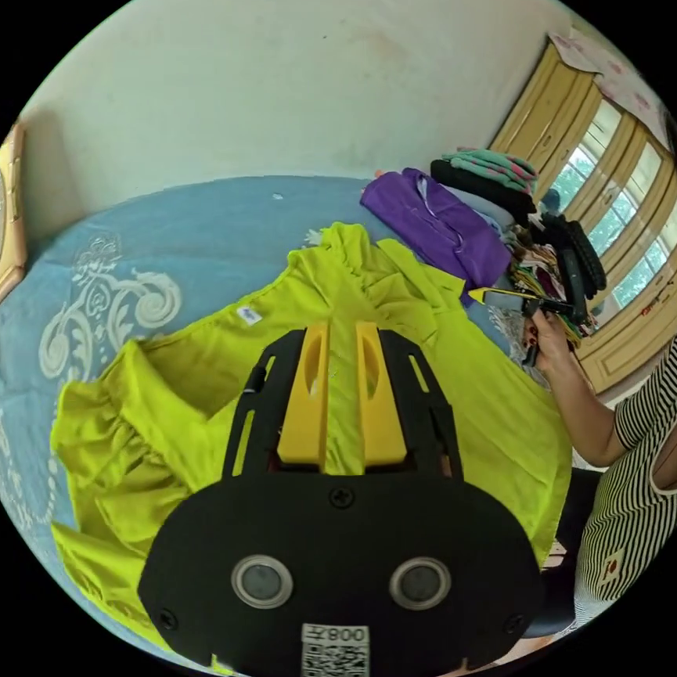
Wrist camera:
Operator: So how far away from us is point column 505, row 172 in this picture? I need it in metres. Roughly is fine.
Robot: 0.42 metres
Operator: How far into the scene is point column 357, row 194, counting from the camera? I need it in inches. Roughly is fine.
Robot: 21 inches
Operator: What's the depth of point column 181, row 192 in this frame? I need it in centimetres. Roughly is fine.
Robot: 33 centimetres
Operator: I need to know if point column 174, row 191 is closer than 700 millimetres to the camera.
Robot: Yes
